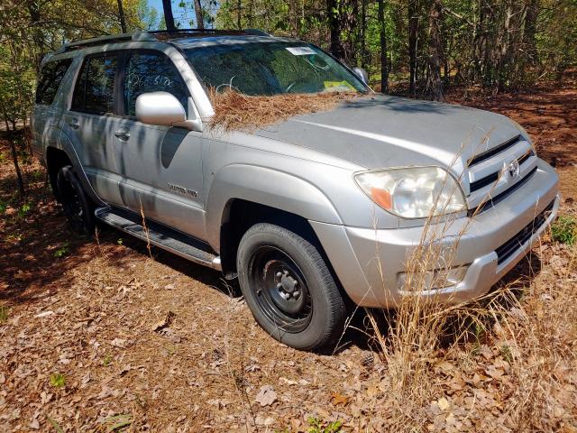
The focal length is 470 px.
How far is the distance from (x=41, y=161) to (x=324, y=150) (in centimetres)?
415

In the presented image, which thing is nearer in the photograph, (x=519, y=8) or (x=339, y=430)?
(x=339, y=430)

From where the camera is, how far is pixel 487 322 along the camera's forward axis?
286 cm

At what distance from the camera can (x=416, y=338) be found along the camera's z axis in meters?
2.44

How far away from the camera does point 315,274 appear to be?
2.63 metres

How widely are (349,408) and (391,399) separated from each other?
0.29 metres

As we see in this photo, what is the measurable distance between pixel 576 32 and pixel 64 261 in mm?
13328

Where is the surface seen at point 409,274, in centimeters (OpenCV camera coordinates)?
(60, 29, 232)

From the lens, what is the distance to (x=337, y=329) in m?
2.75

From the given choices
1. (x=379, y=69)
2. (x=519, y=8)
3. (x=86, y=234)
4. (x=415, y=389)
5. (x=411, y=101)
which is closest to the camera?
(x=415, y=389)

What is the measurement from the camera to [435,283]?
7.84 feet

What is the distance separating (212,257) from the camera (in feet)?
11.1

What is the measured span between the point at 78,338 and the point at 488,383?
2.70 m

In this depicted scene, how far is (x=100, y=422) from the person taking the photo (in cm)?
257

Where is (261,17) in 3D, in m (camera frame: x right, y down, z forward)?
(-0.69, -5.15, 12.23)

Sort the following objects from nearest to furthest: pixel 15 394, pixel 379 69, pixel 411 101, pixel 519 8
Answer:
1. pixel 15 394
2. pixel 411 101
3. pixel 519 8
4. pixel 379 69

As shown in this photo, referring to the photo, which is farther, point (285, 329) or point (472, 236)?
point (285, 329)

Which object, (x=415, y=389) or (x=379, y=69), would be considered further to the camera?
(x=379, y=69)

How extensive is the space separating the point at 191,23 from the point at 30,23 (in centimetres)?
470

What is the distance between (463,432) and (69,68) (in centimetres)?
473

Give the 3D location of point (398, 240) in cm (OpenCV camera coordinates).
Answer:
(55, 12, 234)

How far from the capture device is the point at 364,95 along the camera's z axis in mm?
3996

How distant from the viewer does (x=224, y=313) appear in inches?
137
